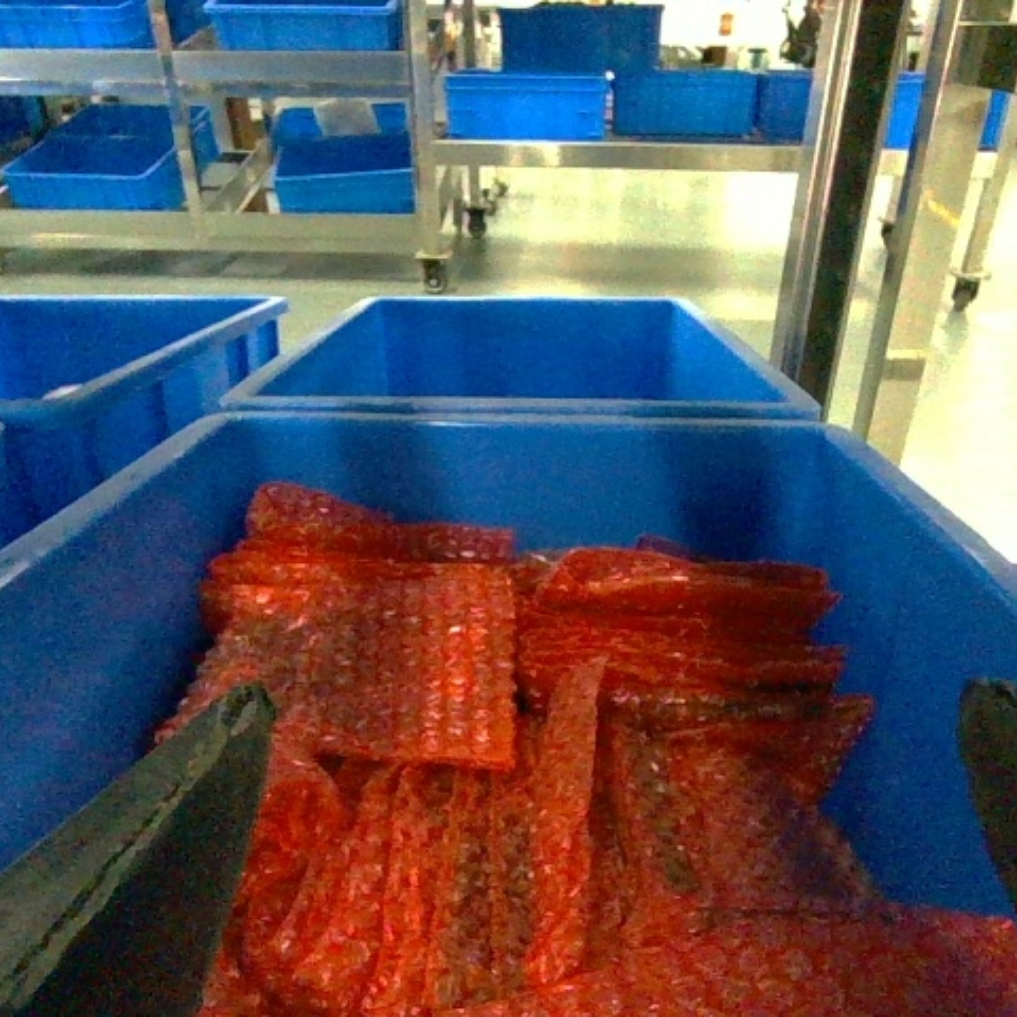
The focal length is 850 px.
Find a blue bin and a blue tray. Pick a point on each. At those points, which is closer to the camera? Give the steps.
Blue bin: pixel (426, 354), depth ≈ 92.1 cm
Blue tray: pixel (60, 651), depth ≈ 30.1 cm
Compare the depths: 30.1 < 92.1
Closer: blue tray
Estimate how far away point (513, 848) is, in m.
0.278
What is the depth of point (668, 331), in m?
0.909
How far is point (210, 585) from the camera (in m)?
0.413
